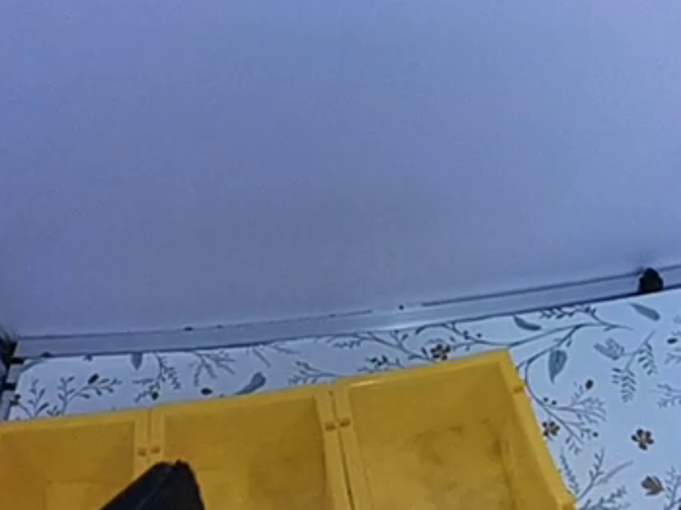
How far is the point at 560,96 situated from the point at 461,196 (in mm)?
110

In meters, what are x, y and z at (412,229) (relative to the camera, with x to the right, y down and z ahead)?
(0.057, -0.020, 0.526)

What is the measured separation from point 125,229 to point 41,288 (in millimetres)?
117

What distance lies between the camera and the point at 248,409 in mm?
423

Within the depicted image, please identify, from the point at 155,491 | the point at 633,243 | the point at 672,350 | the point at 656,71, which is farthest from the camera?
the point at 633,243

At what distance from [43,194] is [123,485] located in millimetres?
223

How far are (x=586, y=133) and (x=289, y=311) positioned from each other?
0.29m

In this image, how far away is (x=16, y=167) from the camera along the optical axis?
0.46 meters

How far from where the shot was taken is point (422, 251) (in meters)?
0.54

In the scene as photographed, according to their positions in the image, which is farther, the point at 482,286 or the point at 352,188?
the point at 482,286

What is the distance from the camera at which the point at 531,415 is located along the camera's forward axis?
0.40 m

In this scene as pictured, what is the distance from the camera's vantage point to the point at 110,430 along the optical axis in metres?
0.42

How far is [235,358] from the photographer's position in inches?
21.55

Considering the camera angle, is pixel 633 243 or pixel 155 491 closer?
pixel 155 491

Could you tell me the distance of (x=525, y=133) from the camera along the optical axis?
0.47 m

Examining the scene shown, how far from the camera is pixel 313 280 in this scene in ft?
1.83

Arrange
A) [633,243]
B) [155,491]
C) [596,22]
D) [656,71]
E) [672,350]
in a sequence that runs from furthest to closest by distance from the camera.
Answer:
[633,243]
[672,350]
[656,71]
[596,22]
[155,491]

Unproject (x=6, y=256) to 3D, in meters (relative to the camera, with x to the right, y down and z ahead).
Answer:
(-0.287, 0.009, 0.527)

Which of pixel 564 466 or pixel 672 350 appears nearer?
pixel 564 466

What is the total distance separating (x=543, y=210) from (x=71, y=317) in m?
0.43

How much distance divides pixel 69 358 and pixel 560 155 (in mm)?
450

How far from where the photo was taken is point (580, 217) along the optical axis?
1.734 feet

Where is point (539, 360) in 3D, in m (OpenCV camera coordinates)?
(0.157, 0.087, 0.513)
